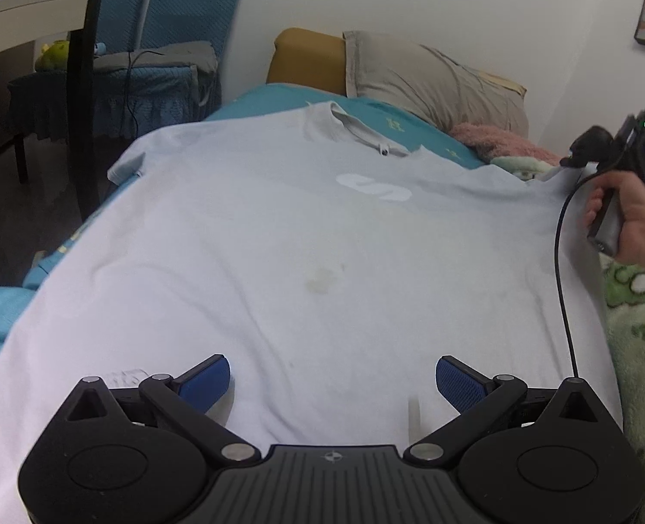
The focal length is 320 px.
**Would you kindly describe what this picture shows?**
A white shirt is spread out over a bed with pillows behind it, with a black gripper in the foreground and a hand holding a black device on the right.

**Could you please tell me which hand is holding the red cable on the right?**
The cable there is black, not red.

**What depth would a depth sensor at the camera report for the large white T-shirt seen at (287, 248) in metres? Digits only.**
0.260

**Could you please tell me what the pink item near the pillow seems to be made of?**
It seems to be made of a soft, fluffy fabric.

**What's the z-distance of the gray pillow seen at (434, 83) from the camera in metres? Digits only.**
0.825

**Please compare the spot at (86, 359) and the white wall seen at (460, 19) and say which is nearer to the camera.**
spot at (86, 359)

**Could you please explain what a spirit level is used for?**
A spirit level is used to check whether a surface is perfectly horizontal or vertical.

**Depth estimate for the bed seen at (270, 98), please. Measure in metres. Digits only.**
0.638

